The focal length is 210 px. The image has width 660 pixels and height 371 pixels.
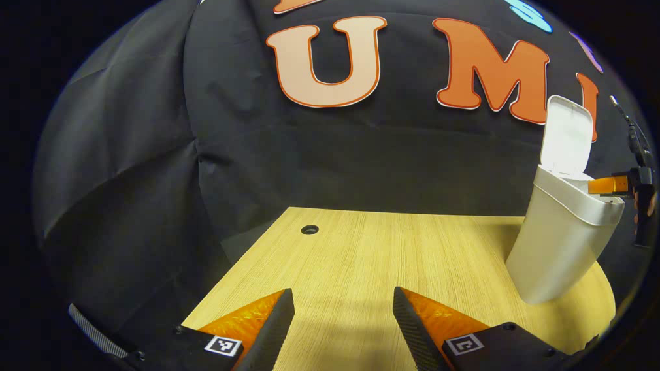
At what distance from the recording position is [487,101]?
32.2 cm

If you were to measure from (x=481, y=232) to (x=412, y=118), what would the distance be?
0.37 m

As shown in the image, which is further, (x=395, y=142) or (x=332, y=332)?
(x=395, y=142)

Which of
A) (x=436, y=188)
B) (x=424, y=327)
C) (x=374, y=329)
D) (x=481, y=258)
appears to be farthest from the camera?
(x=436, y=188)

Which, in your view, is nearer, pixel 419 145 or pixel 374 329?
pixel 374 329

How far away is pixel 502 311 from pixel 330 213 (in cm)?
50.8

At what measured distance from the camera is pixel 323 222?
54.0 cm

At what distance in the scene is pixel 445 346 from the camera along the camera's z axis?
52 millimetres

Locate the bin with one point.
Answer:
(562, 244)

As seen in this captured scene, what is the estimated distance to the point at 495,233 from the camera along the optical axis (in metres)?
0.42

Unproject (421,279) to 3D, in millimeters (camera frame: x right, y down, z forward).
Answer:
(171, 200, 330)

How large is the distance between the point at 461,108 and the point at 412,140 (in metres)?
0.15

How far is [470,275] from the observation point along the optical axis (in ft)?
1.01

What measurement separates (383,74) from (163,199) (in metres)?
0.67

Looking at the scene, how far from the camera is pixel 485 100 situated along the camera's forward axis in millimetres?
324

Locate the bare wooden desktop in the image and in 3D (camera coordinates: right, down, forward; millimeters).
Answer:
(382, 257), at (110, 172, 406)

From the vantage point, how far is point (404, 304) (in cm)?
10.4

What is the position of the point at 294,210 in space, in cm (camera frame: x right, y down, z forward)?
(-10.4, 8.2, 59.9)

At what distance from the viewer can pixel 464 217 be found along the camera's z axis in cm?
50.1
